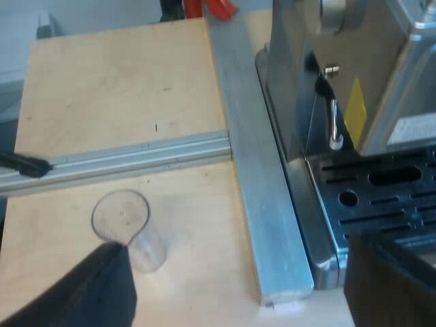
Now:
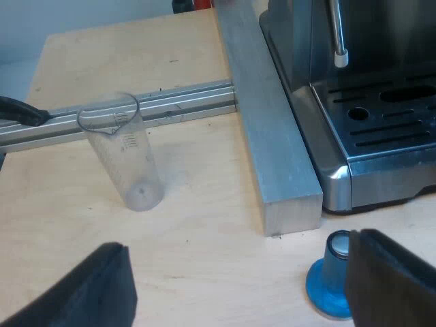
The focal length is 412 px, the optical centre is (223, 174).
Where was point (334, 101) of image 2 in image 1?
[327, 181]
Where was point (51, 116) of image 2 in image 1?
[51, 166]
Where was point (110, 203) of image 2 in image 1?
hidden
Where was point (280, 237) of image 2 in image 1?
[273, 307]
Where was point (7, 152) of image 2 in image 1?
[7, 197]
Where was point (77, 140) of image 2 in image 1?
[77, 186]
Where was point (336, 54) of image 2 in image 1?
[332, 139]
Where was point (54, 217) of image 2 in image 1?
hidden
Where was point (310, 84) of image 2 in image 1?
[306, 158]
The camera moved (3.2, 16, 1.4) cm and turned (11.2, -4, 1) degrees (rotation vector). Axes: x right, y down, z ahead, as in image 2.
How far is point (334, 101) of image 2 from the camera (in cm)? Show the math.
In image 1: (327, 181)
Lens distortion: small
Without the rotation = (327, 181) rotated by (-11.2, 4, -1) degrees = (362, 262)
Parallax in y = 262 - 101 = 161 px
Pixels from centre = 262 - 174 = 88 px
Depth = (focal length · move down - pixels from centre · move ahead) / parallax = (412 · 16 - 88 · 1.4) / 161 = (6592 - 123.2) / 161 = 6468.8 / 161 = 40.2 cm
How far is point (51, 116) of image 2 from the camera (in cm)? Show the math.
In image 1: (51, 166)
Lens distortion: small
Without the rotation = (51, 166) rotated by (-11.2, 4, -1) degrees = (82, 249)
Parallax in y = 249 - 116 = 133 px
Pixels from centre = 249 - 174 = 75 px
Depth = (focal length · move down - pixels from centre · move ahead) / parallax = (412 · 16 - 75 · 1.4) / 133 = (6592 - 105) / 133 = 6487 / 133 = 48.8 cm
